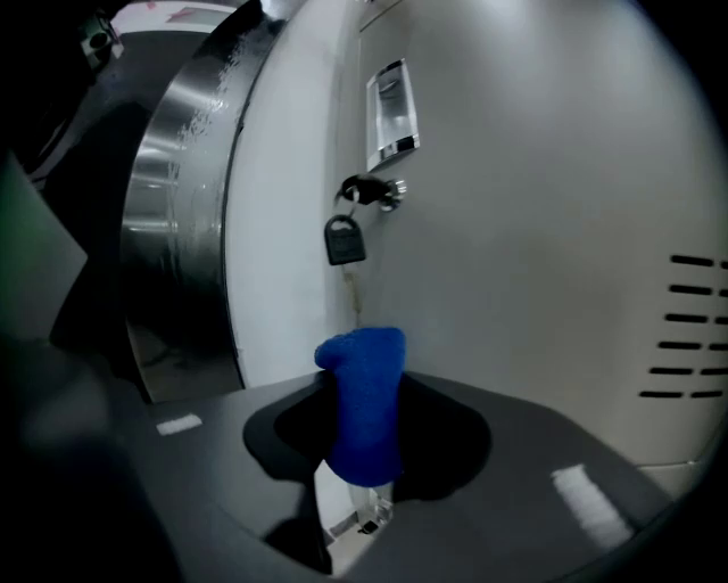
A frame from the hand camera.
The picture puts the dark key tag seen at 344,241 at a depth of 3.3 inches.
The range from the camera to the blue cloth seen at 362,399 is 2.9 inches.
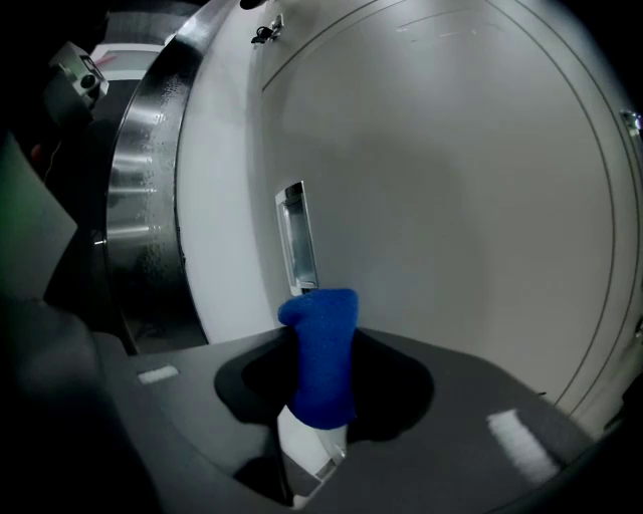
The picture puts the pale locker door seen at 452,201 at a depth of 2.3 inches.
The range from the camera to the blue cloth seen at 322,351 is 2.9 inches.
